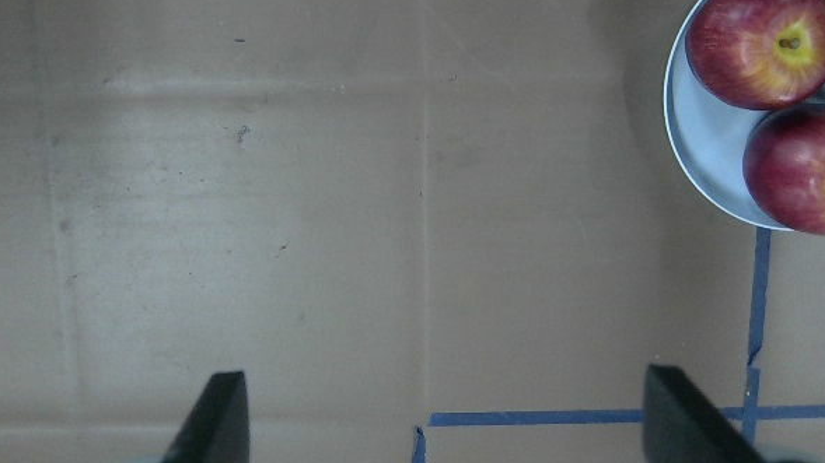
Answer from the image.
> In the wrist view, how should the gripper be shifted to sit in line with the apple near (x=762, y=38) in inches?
Right: 7.4 inches and up: 3.9 inches.
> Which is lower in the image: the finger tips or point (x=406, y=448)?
Point (x=406, y=448).
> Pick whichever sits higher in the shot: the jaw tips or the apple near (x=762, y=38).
The apple near (x=762, y=38).
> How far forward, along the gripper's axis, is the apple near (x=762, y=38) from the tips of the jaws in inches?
8.2 inches.
